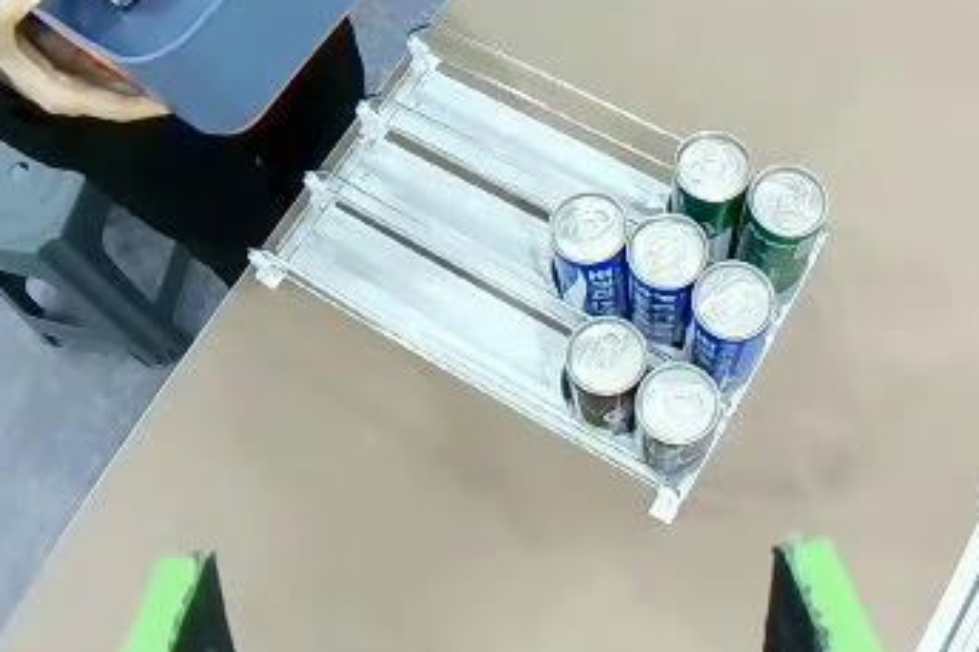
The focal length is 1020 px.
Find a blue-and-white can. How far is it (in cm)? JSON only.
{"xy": [732, 297], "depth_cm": 61.7}
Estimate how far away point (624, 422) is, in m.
0.690
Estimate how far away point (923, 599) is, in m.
0.660
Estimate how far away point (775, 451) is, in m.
0.717
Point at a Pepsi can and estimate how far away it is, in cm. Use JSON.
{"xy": [670, 246], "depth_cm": 63.5}
